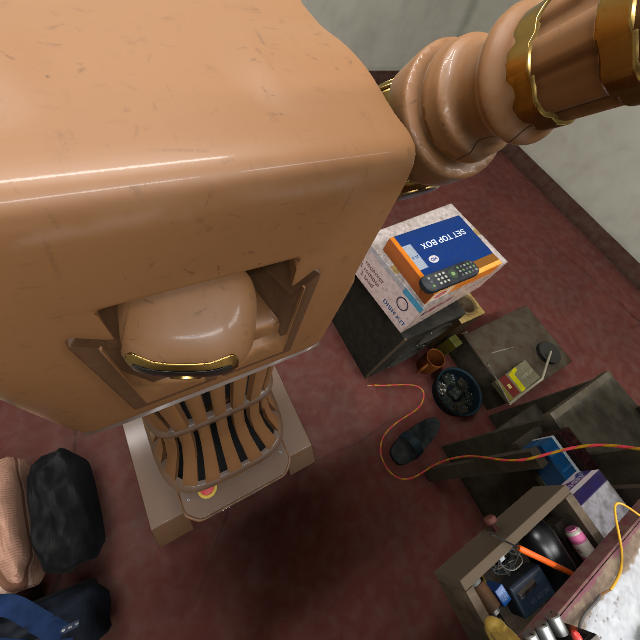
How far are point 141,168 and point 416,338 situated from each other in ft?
3.244

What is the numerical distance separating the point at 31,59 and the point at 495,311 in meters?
1.787

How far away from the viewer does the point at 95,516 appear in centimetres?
83.0

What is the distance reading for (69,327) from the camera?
203mm

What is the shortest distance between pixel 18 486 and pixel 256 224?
1004 mm

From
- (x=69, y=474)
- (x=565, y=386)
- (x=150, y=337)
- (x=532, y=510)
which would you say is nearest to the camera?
(x=150, y=337)

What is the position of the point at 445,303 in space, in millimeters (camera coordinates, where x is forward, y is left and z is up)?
(1015, -388, 51)

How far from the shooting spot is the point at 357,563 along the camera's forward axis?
991 mm

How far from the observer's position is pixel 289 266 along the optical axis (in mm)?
291

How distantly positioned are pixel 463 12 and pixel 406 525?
3195 mm

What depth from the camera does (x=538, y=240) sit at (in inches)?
78.89

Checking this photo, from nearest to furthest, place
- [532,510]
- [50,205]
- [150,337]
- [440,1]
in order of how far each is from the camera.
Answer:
[50,205]
[150,337]
[532,510]
[440,1]

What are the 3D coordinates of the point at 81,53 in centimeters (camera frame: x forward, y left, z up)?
(17.9, 13.0, 14.5)

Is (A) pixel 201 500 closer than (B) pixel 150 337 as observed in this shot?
No

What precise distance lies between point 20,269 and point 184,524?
92.4 cm

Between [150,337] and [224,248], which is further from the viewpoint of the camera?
[150,337]

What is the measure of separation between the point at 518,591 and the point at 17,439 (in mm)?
1246

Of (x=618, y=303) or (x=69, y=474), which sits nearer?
(x=69, y=474)

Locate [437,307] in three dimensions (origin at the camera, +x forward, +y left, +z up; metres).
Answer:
(0.987, -0.353, 0.038)

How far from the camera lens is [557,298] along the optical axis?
70.29 inches

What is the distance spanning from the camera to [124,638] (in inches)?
31.76

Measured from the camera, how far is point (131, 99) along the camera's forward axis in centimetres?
17.1

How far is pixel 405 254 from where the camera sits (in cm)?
88.1
